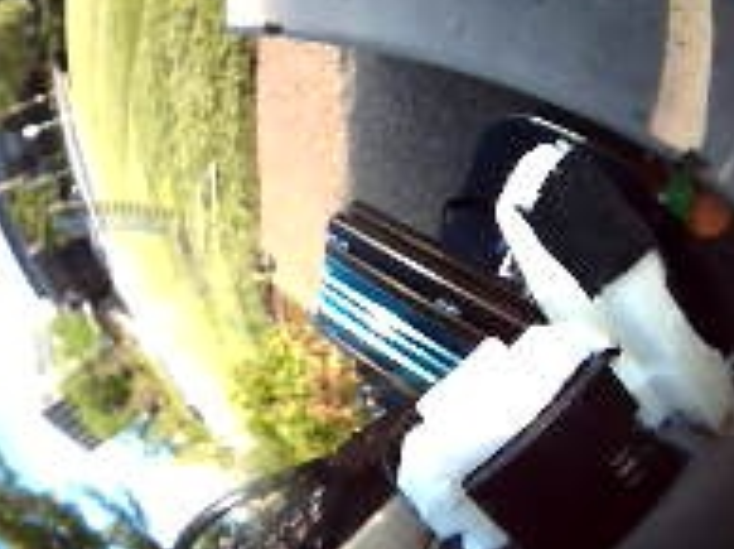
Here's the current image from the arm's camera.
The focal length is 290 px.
When the spot at pixel column 331, row 111 and the spot at pixel column 312, row 255 are compared by camera distance, the farther is the spot at pixel column 312, row 255.
The z-distance from the camera to the spot at pixel column 361, row 100 is 34.9 inches.
Of the spot at pixel column 395, row 47 and the spot at pixel column 289, row 274, the camera is farther from the spot at pixel column 289, row 274.
The distance from the camera to the spot at pixel column 368, row 213 comes out to 10.2 inches.
The distance between the lens and the spot at pixel column 361, row 255 is 10.2 inches.
